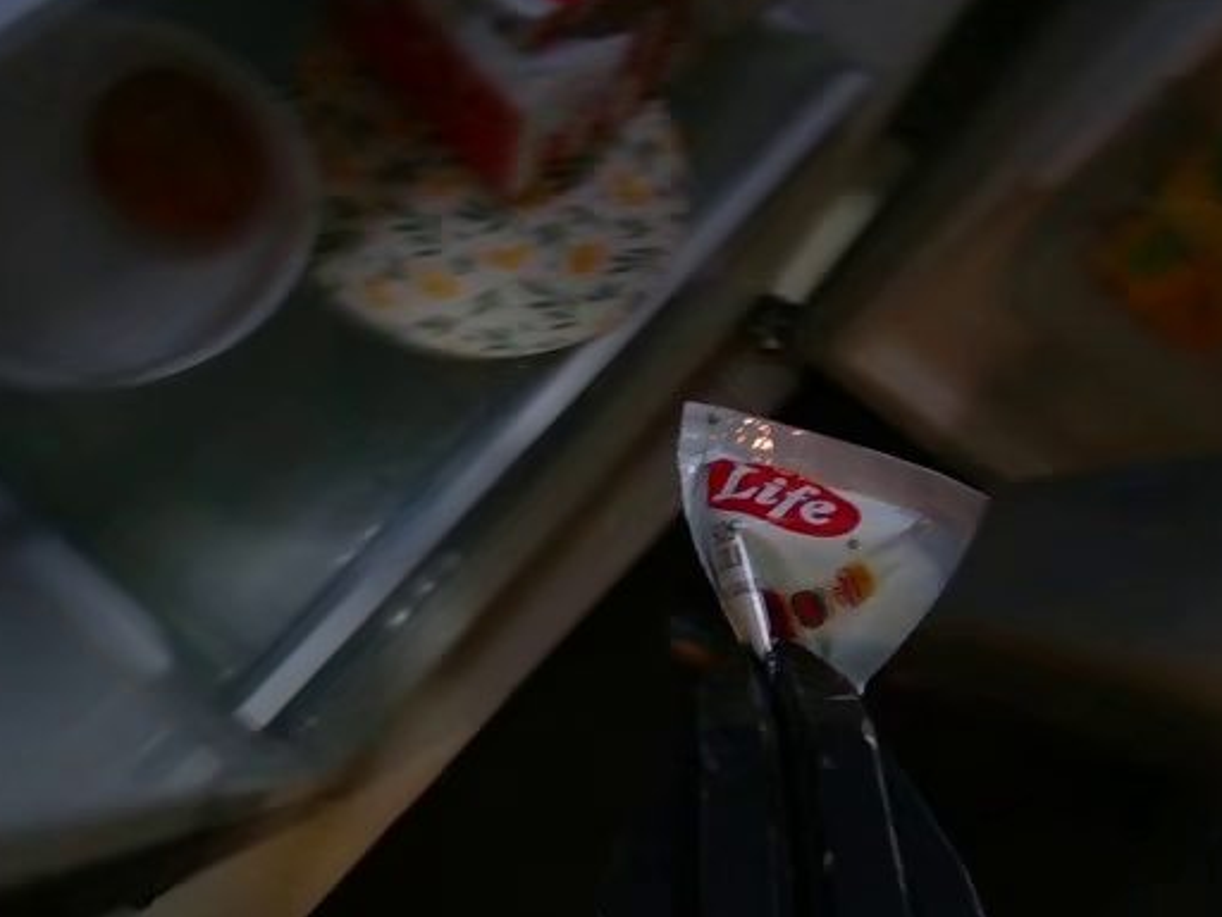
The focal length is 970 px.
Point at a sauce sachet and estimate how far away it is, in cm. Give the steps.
Location: (815, 550)
Edges: (684, 510), (940, 593)
Size in the image = √((940 - 684)² + (593 - 510)²) = 269 px
Real size ≈ 3.7 cm
Distance = focal length · real size / size in the image = 970 · 3.7 / 269 = 13.3 cm
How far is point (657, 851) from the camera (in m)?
0.078
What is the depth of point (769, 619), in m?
0.115
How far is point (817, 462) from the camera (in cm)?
13.4
